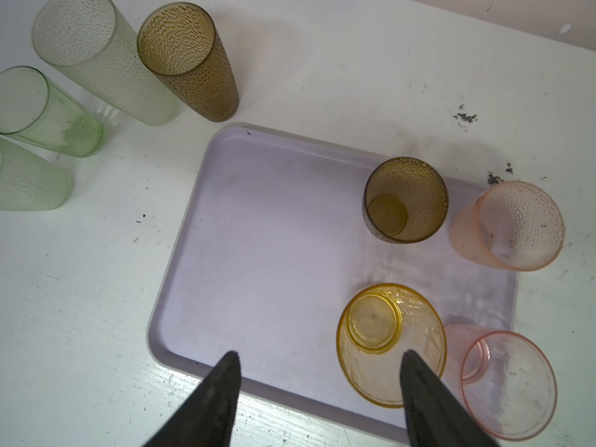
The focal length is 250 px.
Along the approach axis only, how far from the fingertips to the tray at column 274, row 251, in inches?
About 7.4 inches.
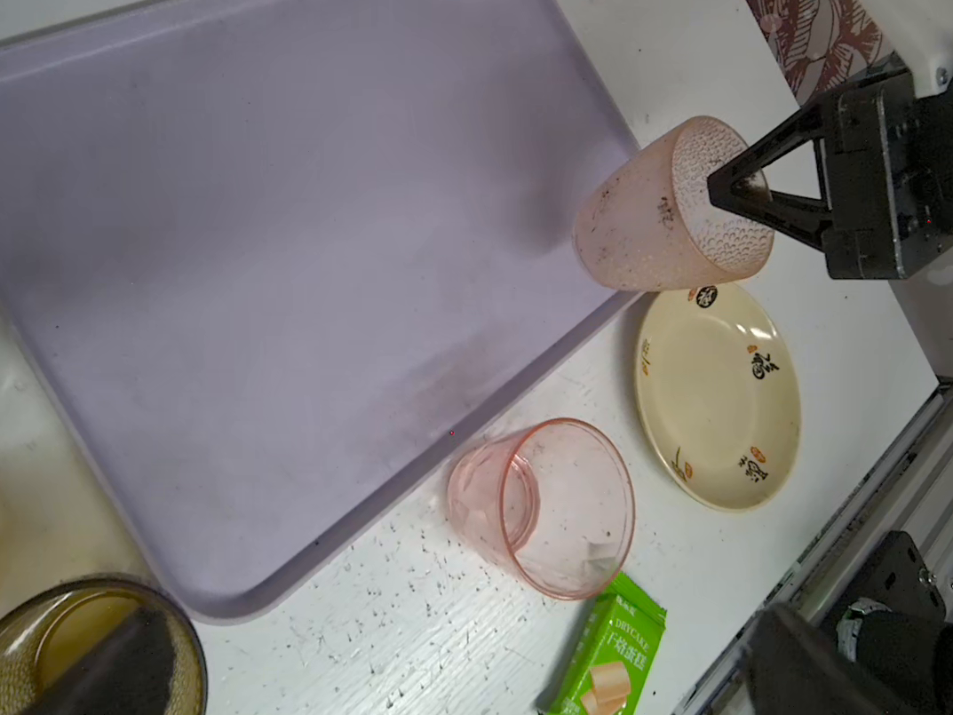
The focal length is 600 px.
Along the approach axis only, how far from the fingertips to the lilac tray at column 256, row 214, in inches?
About 9.5 inches.
